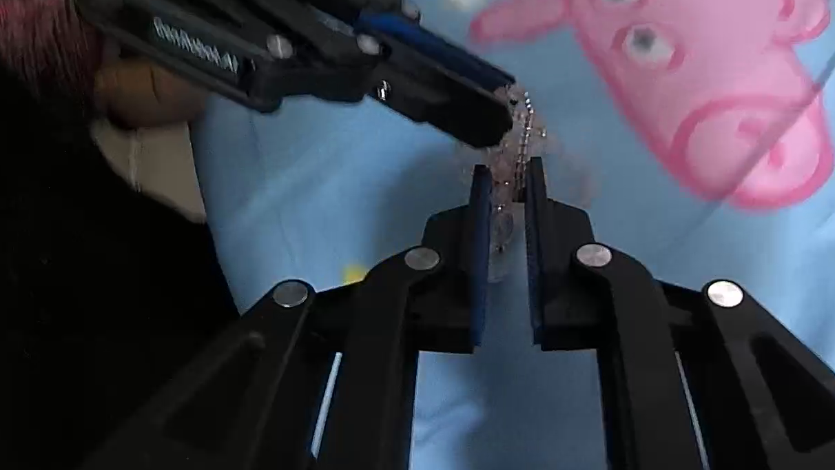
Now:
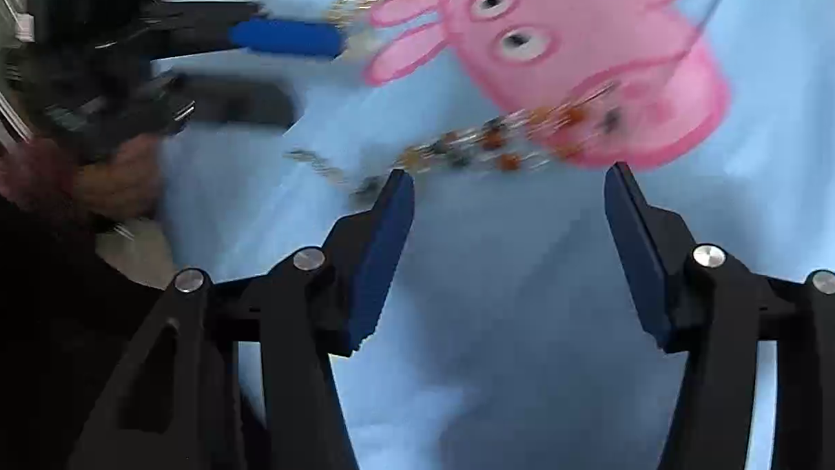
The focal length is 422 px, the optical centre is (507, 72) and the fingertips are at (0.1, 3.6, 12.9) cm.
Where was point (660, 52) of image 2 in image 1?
[780, 95]
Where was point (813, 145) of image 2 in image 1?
out of view
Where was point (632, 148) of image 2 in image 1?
[744, 187]
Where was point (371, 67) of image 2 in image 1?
[480, 22]
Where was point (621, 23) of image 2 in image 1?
[745, 53]
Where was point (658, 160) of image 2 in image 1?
[766, 207]
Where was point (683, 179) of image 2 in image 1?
[783, 229]
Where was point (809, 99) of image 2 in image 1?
out of view
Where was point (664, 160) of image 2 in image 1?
[770, 208]
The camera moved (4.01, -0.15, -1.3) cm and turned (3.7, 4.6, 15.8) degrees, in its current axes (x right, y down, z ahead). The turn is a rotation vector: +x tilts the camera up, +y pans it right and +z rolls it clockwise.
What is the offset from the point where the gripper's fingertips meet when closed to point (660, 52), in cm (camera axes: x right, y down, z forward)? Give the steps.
In image 1: (780, 95)
Lens distortion: too large to triangulate
Depth ~ 18.7 cm
Right of the camera ~ 7.1 cm
Down from the camera ~ -0.9 cm
Offset = (right, down, depth) - fingertips = (7.1, -0.9, 18.7) - (0.1, 3.6, 12.9) = (7.0, -4.5, 5.8) cm
Between the fingers? no
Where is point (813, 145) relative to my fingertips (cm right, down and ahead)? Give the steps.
In image 1: out of view, so can't triangulate
Depth ~ 12.9 cm
Right of the camera ~ 11.8 cm
Down from the camera ~ 2.8 cm
Offset = (right, down, depth) - fingertips = (11.8, 2.8, 12.9) - (0.1, 3.6, 12.9) = (11.7, -0.8, 0.0) cm
Between the fingers? no
